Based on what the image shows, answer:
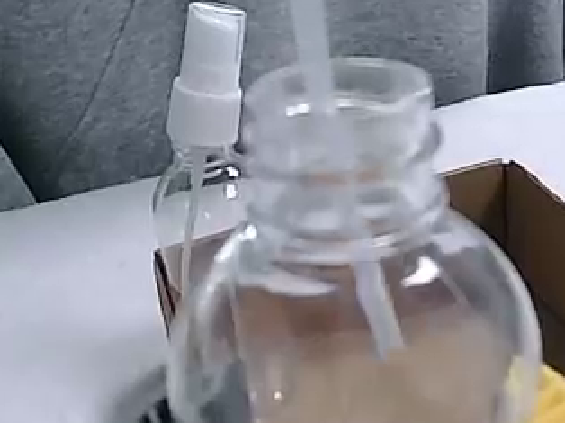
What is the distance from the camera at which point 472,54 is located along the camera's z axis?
1.706ft

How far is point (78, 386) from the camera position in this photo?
0.333 metres

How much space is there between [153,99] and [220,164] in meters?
0.221

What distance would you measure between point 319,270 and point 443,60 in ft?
1.470

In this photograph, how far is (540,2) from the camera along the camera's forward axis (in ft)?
1.744

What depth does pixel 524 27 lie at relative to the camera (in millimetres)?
538

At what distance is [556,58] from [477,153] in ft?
0.482

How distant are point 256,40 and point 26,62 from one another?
0.129 m

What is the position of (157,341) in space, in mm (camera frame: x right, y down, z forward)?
(-53, 55, 350)

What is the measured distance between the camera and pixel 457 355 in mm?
92

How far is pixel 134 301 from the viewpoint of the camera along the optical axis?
37.7cm

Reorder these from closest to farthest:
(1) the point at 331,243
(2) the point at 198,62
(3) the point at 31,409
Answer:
(1) the point at 331,243 < (2) the point at 198,62 < (3) the point at 31,409

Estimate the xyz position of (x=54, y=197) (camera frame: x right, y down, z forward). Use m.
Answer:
(-0.139, -0.009, 0.509)

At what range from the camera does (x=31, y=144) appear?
49.3 cm

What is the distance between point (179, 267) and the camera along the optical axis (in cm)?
29.3

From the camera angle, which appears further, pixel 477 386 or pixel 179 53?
pixel 179 53

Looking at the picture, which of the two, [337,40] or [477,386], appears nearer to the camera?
[477,386]
